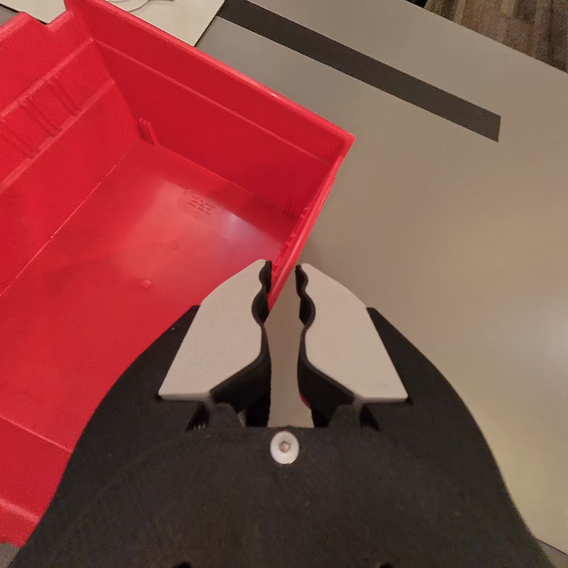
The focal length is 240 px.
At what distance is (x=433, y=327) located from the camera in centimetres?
24.2

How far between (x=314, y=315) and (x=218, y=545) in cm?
6.4

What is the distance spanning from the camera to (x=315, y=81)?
298 mm

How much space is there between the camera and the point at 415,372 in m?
0.07

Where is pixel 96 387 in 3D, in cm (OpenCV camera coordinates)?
(-14.7, 8.2, 18.8)

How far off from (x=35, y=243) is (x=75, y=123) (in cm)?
10.2

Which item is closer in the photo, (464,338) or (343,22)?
(464,338)

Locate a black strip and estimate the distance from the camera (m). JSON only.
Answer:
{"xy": [368, 70], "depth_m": 0.315}

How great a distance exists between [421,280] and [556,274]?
17.4cm

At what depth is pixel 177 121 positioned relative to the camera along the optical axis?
206 mm

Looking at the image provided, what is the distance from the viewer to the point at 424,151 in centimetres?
29.5

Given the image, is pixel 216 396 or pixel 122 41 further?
pixel 122 41

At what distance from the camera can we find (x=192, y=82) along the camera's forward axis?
17.0 cm

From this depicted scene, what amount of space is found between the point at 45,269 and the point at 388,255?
31.8cm

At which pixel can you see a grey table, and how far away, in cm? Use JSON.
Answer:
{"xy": [430, 245], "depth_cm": 26.5}

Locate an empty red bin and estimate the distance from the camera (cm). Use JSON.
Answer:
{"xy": [153, 245], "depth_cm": 21.8}

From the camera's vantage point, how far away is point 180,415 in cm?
5.8

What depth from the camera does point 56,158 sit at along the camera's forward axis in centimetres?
18.5

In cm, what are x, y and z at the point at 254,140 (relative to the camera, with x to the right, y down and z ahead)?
(-2.3, -11.4, 18.9)

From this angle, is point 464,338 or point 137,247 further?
point 464,338
